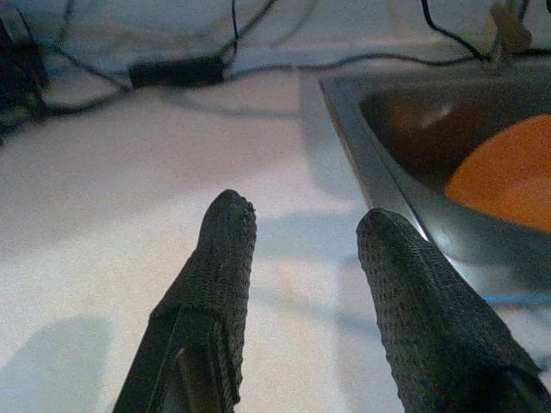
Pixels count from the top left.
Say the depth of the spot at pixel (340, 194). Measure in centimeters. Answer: It's about 22.9cm away.
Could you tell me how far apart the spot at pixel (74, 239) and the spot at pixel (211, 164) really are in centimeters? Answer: Estimated: 11.0cm.
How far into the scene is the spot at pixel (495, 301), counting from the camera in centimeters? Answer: That's 14.8cm.
